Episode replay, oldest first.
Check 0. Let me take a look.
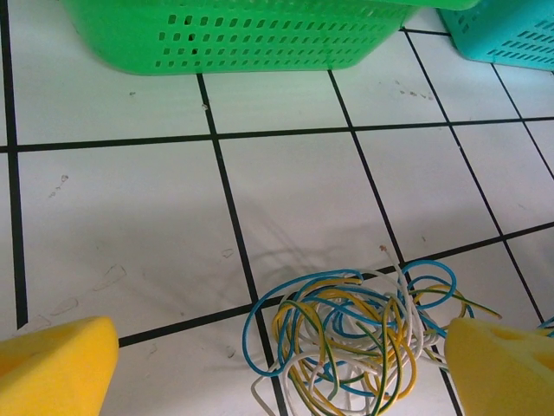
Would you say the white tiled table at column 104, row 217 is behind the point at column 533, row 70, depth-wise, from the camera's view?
nope
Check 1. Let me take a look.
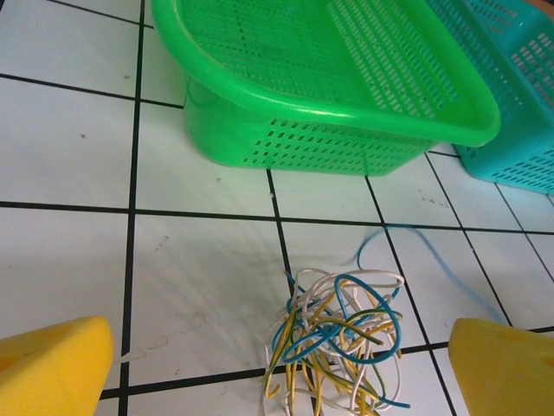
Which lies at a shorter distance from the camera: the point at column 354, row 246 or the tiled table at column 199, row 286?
The closer one is the tiled table at column 199, row 286.
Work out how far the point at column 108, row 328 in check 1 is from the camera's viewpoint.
I'd say 0.094 meters.
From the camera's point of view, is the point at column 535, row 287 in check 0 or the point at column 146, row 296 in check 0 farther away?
The point at column 535, row 287 in check 0, it's more distant.
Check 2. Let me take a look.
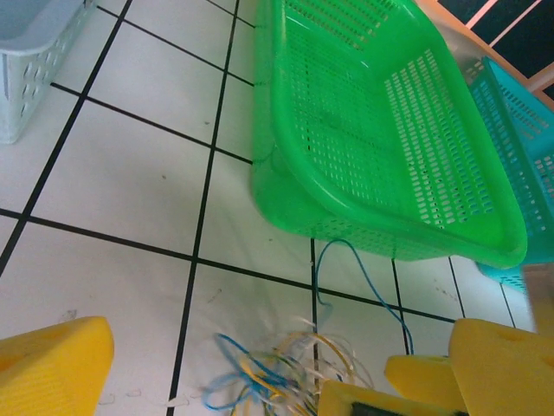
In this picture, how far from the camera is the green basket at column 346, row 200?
About 0.188 meters.
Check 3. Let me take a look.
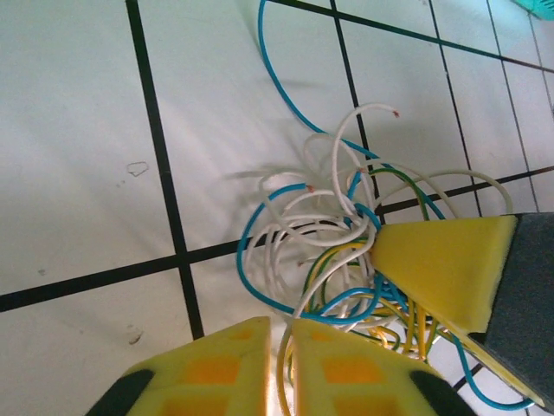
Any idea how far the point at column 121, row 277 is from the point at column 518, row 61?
That's roughly 0.370 meters.
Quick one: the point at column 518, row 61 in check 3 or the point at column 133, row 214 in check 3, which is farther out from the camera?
Farther: the point at column 518, row 61 in check 3
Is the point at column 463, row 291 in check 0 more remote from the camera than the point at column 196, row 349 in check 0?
yep
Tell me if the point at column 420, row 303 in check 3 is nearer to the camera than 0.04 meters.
nope
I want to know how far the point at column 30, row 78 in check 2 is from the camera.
Around 0.173 meters.
